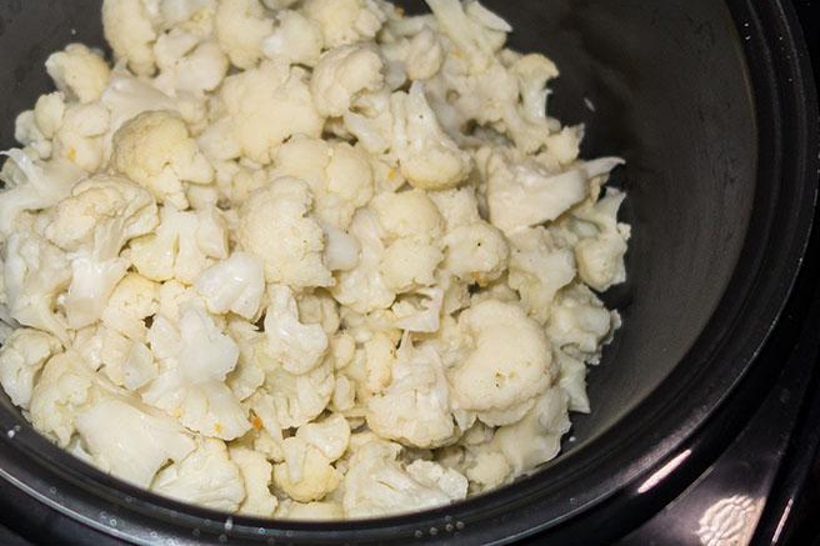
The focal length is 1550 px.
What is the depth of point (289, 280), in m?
0.39
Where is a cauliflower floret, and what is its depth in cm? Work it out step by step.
Pixel: (98, 240)
Endpoints: (74, 327), (116, 178)
Span in the image = sqrt((116 - 74)^2 + (327 - 178)^2) = 155 px
Physical span: about 4.0 cm
Distance = focal length * physical span / span in the image = 1550 * 4.0 / 155 = 40.0 cm
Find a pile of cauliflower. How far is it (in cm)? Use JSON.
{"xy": [298, 250], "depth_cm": 38.6}
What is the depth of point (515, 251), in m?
0.42
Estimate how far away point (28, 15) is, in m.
0.43
